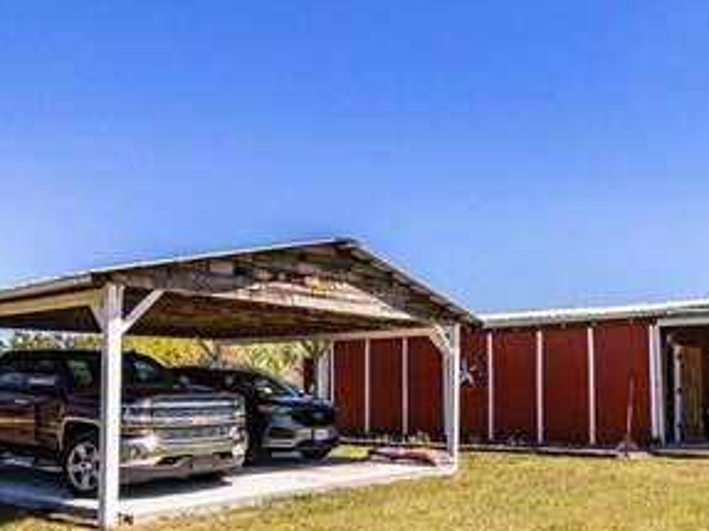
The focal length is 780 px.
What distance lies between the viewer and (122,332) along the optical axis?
28.2ft

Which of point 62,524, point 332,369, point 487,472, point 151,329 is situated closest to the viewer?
point 62,524

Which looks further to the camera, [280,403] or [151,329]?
[151,329]

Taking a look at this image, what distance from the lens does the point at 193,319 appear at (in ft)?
45.9

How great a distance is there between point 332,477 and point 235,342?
7.87m

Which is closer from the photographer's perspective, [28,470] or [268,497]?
[268,497]

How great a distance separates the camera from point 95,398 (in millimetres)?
9775

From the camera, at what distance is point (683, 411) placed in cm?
1802

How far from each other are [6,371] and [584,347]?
38.1 feet

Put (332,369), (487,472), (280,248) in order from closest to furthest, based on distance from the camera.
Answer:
(280,248) → (487,472) → (332,369)

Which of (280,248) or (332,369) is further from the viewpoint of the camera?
(332,369)

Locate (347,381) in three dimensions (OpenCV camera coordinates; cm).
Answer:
(-19, 319, 2094)

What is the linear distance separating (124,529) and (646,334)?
1200cm

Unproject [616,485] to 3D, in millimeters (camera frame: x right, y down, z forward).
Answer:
(3783, 3185, 10861)

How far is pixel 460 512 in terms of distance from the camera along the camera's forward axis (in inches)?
346

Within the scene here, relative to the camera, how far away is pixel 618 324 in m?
16.7

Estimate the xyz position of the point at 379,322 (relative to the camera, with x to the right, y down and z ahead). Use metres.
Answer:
(0.43, 1.00, 13.15)

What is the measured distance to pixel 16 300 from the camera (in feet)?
32.0

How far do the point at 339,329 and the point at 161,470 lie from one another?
21.2ft

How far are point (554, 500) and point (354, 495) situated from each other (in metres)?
2.61

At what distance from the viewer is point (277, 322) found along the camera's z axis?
14031 millimetres

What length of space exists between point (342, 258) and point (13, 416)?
202 inches

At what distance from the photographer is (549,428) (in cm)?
1730
